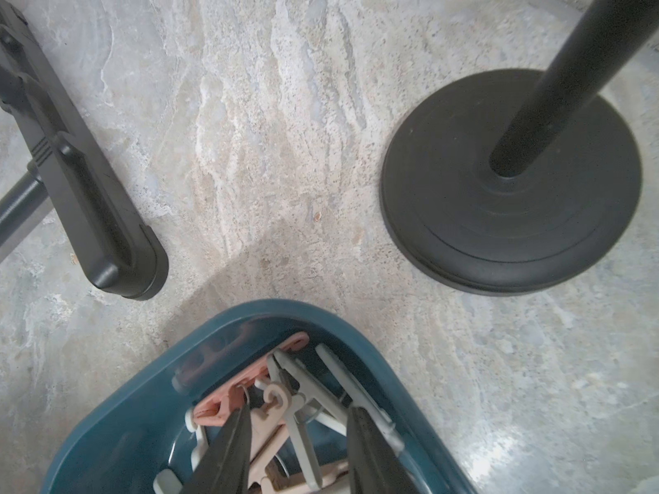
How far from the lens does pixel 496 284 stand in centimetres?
14.4

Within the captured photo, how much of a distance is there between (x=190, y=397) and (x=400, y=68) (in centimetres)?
22.7

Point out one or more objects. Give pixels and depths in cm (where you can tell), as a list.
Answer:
- peach clothespin (256, 427)
- dark teal tray (120, 427): 11.4 cm

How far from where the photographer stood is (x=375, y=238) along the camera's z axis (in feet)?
0.550

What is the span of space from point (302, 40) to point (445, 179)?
0.147 meters

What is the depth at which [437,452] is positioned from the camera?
0.275ft

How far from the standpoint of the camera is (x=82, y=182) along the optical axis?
0.176 metres

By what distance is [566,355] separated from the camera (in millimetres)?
143

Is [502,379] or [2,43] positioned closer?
[502,379]

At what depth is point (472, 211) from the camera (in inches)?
5.82

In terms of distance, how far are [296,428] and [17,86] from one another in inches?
12.23

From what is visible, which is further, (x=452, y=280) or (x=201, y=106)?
(x=201, y=106)

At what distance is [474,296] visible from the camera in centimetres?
15.4

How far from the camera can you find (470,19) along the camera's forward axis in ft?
0.629

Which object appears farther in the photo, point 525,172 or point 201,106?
point 201,106

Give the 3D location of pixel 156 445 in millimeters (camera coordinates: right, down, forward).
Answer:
(-98, 104, 141)

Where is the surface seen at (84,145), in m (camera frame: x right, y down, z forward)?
(-0.191, -0.073, 0.198)

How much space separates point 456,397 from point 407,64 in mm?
187
